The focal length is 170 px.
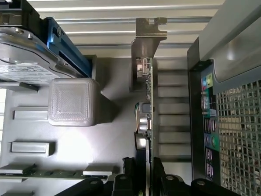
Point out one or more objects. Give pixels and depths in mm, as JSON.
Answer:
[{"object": "silver hard drive", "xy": [18, 52], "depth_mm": 117}, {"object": "grey block", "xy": [73, 100], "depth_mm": 97}, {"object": "green memory stick", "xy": [45, 172], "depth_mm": 220}, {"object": "gpu", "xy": [146, 109], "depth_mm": 144}]

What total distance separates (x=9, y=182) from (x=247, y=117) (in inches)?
11.38

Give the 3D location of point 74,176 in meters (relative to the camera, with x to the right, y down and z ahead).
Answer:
(-0.070, 0.097, 0.212)

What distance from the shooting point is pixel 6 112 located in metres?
0.242

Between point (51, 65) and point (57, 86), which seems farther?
point (51, 65)

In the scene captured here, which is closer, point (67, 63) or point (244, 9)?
point (244, 9)

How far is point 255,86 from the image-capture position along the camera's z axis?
0.119 metres

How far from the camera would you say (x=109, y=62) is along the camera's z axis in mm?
248

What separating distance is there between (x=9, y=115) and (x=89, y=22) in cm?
17.9

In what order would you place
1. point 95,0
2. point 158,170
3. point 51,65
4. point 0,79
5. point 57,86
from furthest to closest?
point 95,0, point 0,79, point 51,65, point 158,170, point 57,86

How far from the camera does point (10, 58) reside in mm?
130

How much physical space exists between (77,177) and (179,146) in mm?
136

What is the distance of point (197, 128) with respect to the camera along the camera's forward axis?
21.9 centimetres

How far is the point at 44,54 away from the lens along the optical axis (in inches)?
4.88

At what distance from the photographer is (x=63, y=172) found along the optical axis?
22.3cm

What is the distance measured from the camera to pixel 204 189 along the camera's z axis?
0.094 metres

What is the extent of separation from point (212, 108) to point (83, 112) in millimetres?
147

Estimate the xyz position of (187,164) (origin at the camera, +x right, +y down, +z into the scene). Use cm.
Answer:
(7.4, 8.7, 22.7)
